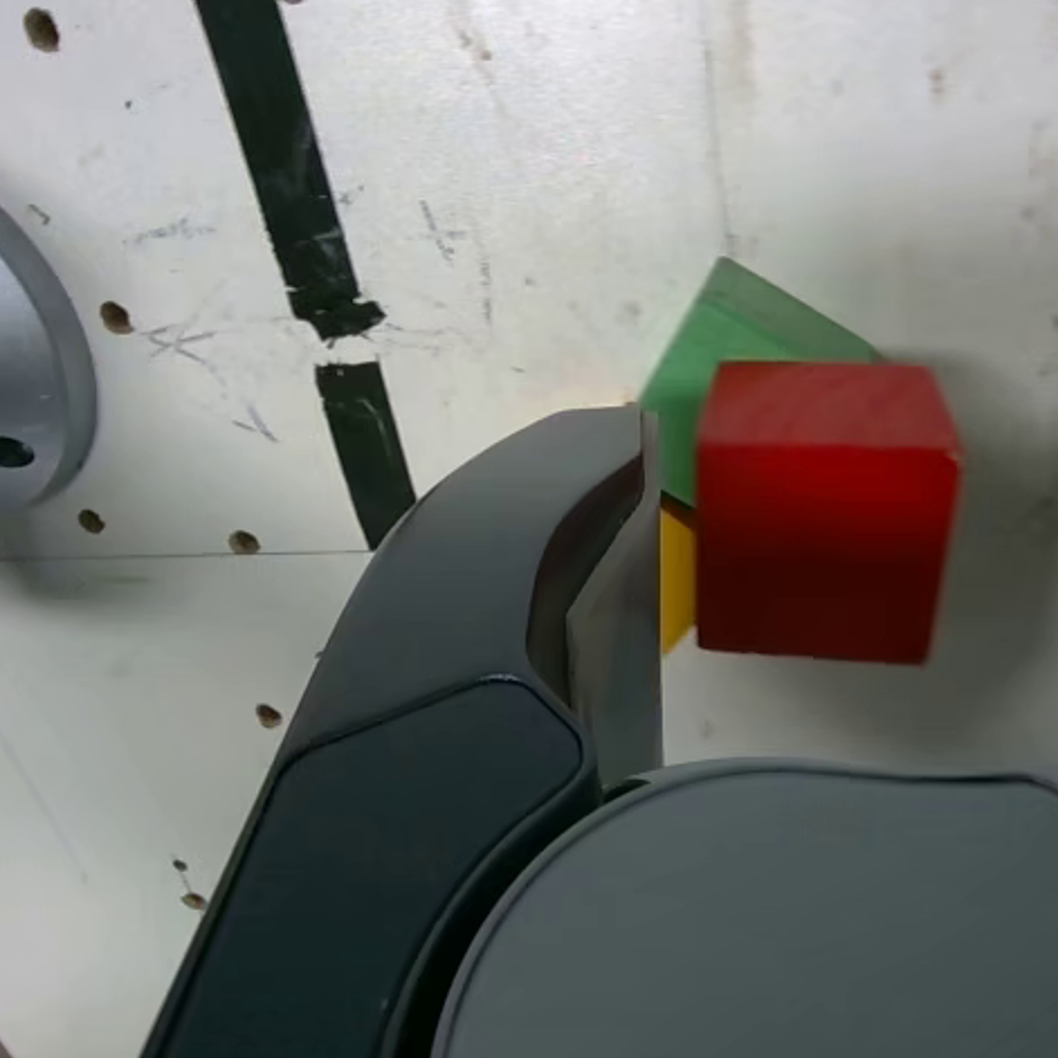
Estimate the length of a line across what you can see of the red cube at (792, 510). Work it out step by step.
Real span ≈ 3.7 cm
Edges: (700, 508), (953, 514)
Span in pixels = √((953 - 700)² + (514 - 508)²) = 253 px
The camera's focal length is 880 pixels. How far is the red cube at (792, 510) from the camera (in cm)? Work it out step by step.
Distance = focal length × real span / span in pixels = 880 × 3.7 / 253 = 12.9 cm
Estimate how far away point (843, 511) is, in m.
0.13
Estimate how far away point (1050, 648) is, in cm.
22.6
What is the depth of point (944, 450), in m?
0.13
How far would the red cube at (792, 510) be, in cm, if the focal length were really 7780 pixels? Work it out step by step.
Distance = focal length × real span / span in pixels = 7780 × 3.7 / 253 = 113.8 cm
